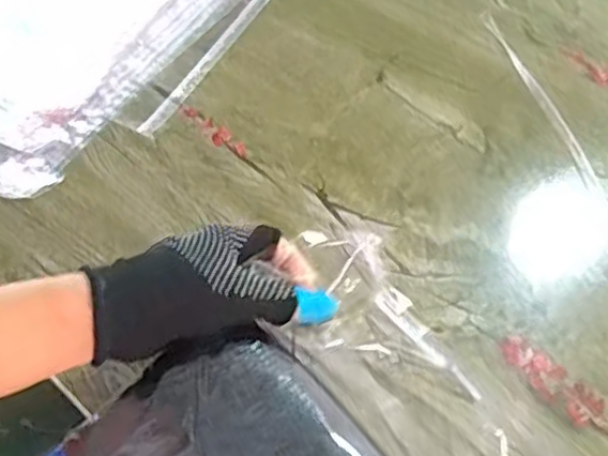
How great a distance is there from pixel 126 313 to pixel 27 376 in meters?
0.059

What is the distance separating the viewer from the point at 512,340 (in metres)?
0.502

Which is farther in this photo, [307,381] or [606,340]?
[606,340]

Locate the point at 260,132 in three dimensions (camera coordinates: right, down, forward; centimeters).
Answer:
(-3.6, -7.8, 56.6)

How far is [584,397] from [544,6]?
1.213 ft

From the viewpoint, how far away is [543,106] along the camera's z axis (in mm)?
603

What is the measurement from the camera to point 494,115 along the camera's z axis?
597 mm

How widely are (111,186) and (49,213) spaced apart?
0.051 m

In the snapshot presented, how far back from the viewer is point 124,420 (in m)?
0.369

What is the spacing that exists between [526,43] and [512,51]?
20mm

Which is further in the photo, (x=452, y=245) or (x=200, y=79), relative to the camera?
(x=200, y=79)

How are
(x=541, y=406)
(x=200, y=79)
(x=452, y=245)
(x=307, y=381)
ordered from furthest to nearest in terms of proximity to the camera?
1. (x=200, y=79)
2. (x=452, y=245)
3. (x=541, y=406)
4. (x=307, y=381)

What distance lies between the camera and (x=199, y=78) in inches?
23.20

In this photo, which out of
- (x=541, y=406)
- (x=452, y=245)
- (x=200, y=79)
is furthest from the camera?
(x=200, y=79)

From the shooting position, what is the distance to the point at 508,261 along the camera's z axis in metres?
0.529

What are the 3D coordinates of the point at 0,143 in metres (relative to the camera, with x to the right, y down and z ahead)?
(-0.238, -0.065, 0.522)

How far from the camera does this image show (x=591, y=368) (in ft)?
1.630

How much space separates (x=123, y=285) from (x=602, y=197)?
0.379m

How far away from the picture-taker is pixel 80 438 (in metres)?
0.366

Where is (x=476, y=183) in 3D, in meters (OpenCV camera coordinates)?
(0.128, -0.036, 0.561)

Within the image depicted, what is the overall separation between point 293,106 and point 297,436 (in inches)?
11.33

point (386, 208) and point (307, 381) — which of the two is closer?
point (307, 381)

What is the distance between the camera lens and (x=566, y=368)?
1.625 feet
